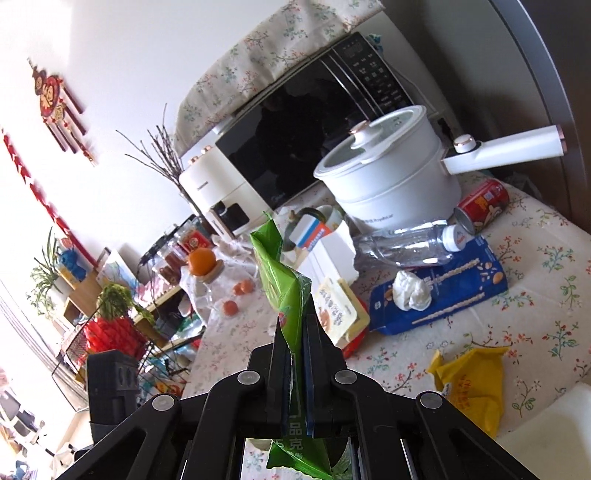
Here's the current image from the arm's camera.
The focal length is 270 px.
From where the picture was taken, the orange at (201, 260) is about 0.658 m away.
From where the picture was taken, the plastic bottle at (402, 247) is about 0.338 m away.
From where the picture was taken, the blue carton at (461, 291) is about 0.266 m away.
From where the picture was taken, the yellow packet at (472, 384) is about 0.180 m away.
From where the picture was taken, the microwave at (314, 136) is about 0.583 m away.
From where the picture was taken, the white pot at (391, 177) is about 0.364 m away.
